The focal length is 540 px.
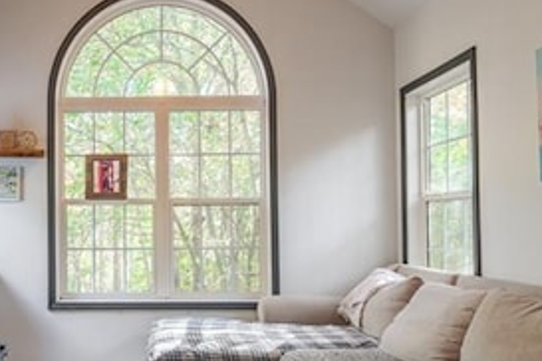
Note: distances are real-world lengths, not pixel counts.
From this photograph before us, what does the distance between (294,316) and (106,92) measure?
82.5 inches

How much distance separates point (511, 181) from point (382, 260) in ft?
4.45

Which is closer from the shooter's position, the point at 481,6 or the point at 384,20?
the point at 481,6

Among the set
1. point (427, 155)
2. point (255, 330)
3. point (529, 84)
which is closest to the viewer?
point (529, 84)

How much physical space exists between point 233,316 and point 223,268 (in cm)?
36

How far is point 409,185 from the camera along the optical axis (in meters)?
4.09

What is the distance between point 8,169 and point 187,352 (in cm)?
189

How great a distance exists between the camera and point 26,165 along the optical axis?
3647 mm

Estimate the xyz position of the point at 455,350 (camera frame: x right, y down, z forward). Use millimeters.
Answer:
(768, 748, 2537)

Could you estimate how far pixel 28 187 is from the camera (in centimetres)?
363

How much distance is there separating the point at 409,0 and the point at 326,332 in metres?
2.21

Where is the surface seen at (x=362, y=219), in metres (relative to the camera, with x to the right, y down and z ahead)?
(0.61, 0.29, 4.15)

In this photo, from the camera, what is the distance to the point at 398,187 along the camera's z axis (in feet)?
13.7

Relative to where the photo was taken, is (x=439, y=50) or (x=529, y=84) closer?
(x=529, y=84)

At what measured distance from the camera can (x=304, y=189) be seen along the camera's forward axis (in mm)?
4071

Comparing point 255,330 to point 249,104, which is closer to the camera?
point 255,330

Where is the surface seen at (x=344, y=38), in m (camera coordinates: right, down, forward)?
(0.48, -1.02, 4.23)

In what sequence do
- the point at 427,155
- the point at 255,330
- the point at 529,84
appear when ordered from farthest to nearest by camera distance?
the point at 427,155
the point at 255,330
the point at 529,84

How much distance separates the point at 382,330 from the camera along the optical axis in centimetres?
328

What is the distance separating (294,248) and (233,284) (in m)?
0.52

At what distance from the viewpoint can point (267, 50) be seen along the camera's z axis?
4112mm

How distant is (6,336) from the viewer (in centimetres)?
350

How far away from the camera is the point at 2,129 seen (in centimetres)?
361
